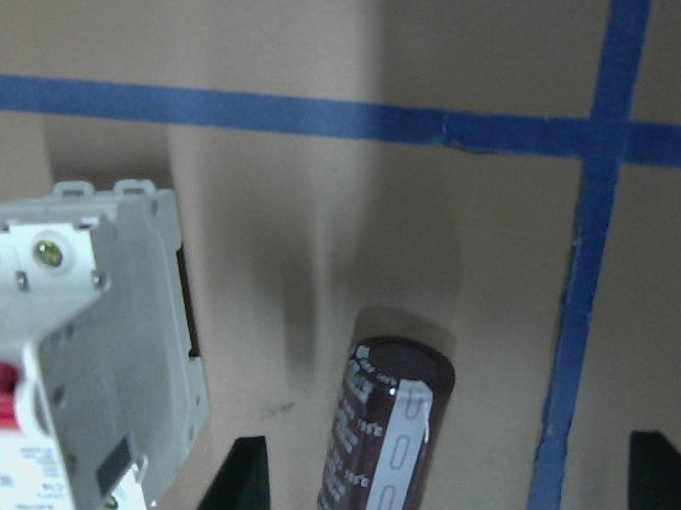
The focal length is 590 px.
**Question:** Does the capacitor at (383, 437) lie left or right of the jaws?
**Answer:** left

